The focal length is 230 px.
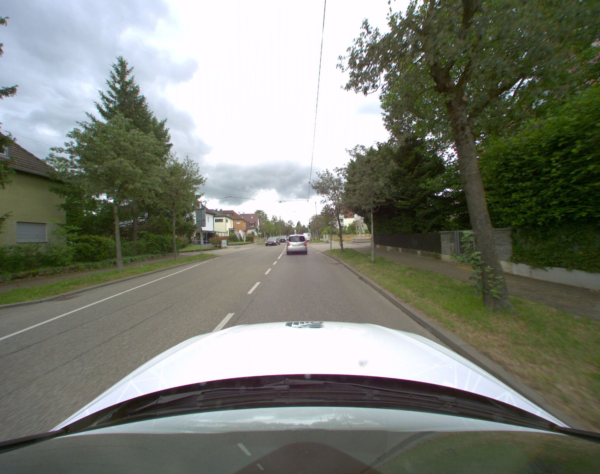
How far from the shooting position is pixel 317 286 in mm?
6928

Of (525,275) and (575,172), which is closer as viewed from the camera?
(575,172)

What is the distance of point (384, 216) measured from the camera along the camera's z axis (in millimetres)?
15970

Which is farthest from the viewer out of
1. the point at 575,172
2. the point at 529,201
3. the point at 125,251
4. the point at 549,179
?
the point at 125,251

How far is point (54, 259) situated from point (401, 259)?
16.4 metres

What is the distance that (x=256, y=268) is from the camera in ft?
35.9

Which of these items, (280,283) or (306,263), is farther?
(306,263)

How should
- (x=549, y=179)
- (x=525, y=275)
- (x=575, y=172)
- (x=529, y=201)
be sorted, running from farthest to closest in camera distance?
(x=525, y=275)
(x=529, y=201)
(x=549, y=179)
(x=575, y=172)

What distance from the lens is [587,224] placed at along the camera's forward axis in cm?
472

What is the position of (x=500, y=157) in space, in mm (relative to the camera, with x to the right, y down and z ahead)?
(5253, -2062, 5986)

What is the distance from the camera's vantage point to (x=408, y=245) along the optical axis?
1310 centimetres

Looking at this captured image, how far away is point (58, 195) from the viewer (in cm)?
1858

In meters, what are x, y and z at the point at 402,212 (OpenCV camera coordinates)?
(5.93, -1.40, 13.29)

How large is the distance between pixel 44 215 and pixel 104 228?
5143 mm

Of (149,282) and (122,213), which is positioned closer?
(149,282)

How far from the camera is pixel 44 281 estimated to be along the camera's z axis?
939 cm

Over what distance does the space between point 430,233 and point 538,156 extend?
5.83 metres

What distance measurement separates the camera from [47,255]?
10.7 m

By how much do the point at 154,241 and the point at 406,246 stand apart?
18176mm

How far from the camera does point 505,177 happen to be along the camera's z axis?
595 cm

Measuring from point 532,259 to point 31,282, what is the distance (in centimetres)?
1697

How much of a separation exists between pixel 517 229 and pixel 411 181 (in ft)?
18.1

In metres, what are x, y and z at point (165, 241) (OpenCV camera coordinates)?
(-10.90, 0.34, 18.83)
